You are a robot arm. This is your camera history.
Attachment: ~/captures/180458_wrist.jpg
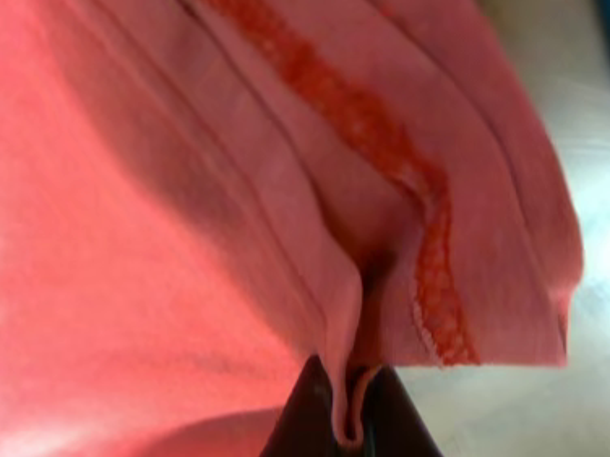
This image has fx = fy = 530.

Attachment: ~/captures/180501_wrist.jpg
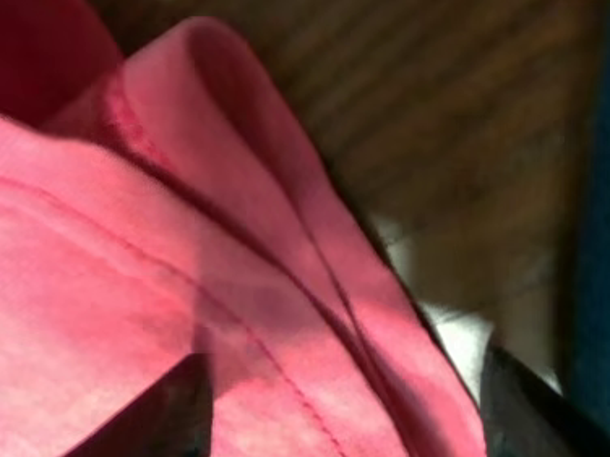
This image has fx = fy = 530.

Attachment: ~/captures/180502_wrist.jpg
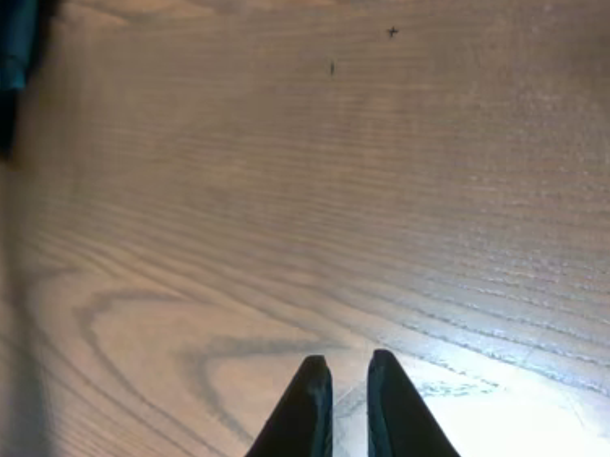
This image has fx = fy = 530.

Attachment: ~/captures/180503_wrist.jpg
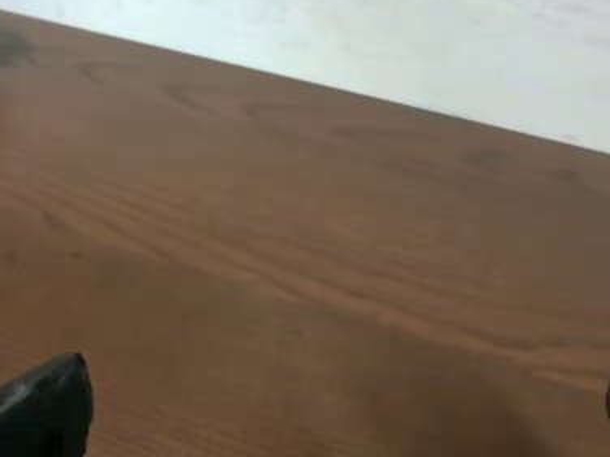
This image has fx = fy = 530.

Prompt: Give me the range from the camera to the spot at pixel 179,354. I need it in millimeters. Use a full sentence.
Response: From the viewpoint of this photo, the spot at pixel 179,354 is 303 millimeters away.

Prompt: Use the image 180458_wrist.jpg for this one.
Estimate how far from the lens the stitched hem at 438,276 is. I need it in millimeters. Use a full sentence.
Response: The photo places the stitched hem at 438,276 at a depth of 106 millimeters.

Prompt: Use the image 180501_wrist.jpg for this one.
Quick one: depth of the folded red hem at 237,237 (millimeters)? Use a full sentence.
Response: Relative to the camera, the folded red hem at 237,237 sits at a depth of 88 millimeters.

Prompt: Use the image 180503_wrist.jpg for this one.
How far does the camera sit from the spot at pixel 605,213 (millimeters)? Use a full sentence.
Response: The spot at pixel 605,213 appears at a camera distance of 457 millimeters.

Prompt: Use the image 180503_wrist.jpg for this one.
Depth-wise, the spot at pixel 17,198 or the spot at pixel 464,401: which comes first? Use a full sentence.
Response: When the spot at pixel 17,198 and the spot at pixel 464,401 are compared by distance to the camera, the closer is the spot at pixel 464,401.

